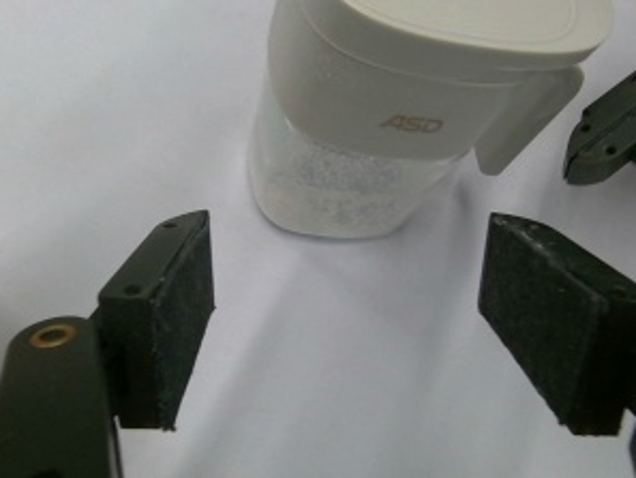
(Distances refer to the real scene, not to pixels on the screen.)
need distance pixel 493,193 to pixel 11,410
Approximately 230 mm
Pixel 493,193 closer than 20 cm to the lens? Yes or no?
No
